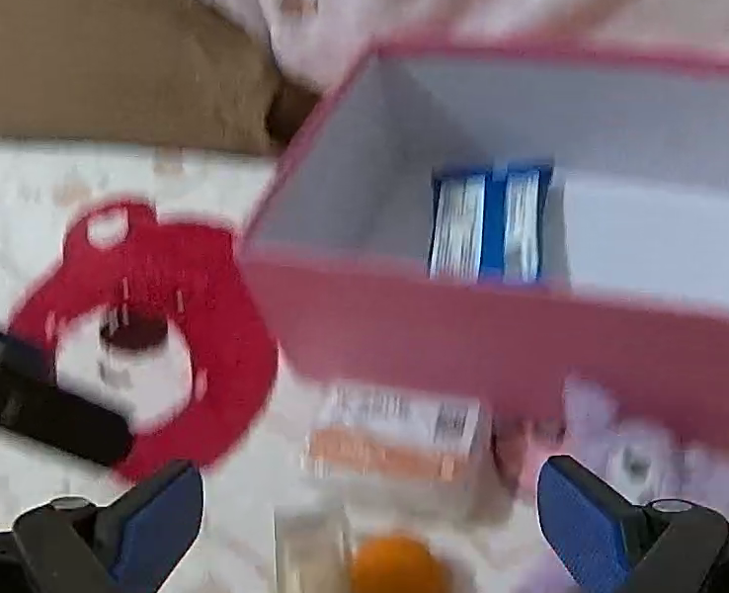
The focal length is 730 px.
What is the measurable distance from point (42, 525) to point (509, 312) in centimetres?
25.1

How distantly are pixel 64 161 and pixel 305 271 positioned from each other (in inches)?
15.93

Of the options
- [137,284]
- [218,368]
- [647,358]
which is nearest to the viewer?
[647,358]

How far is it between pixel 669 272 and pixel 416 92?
20.5 centimetres

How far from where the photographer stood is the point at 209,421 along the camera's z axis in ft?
1.360

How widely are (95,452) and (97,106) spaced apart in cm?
51.4

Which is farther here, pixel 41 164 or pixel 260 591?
pixel 41 164

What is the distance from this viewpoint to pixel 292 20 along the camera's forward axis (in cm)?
51.4

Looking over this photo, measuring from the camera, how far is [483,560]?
12.94 inches

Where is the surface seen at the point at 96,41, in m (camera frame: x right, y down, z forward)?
(-0.238, -0.227, 0.597)

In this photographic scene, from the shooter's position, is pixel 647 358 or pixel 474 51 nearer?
pixel 647 358

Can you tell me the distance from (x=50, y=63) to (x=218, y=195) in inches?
9.53

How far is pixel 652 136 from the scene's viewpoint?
17.42 inches

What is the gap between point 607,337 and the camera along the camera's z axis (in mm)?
302

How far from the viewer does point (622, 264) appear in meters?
0.437

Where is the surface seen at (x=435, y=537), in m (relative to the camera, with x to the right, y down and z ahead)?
(0.034, 0.116, 0.343)

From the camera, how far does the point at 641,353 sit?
30.0 cm

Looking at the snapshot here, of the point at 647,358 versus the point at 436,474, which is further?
the point at 436,474

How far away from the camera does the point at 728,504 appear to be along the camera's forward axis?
287 mm

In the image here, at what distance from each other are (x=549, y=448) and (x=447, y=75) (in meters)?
0.249

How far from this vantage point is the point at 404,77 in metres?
0.481

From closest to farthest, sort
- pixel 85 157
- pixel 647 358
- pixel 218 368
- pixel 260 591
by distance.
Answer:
pixel 647 358 < pixel 260 591 < pixel 218 368 < pixel 85 157

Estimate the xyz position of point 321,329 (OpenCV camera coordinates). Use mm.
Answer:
(-22, 17, 375)
